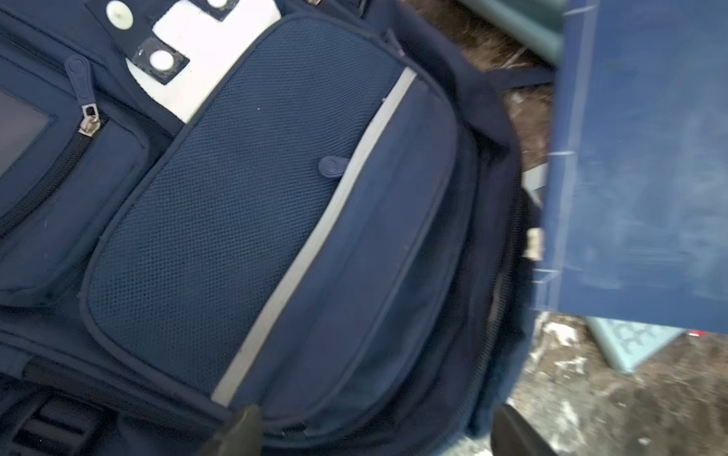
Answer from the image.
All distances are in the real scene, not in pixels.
| Euclidean the spot at pixel (33, 165)–the spot at pixel (616, 186) | 30.0 centimetres |
| the spot at pixel (522, 108) depth | 31.8 centimetres |
| nearer the camera, the spot at pixel (616, 186) or the spot at pixel (33, 165) | the spot at pixel (616, 186) |
| camera depth of the spot at pixel (148, 272) | 16.9 centimetres |
| depth to the spot at pixel (306, 43) | 21.7 centimetres |
| spatial distance the spot at pixel (306, 43) to the spot at pixel (332, 179) | 9.3 centimetres |
| the spot at pixel (332, 179) camera depth | 19.1 centimetres |
| estimated depth of the spot at pixel (8, 236) | 17.4 centimetres |
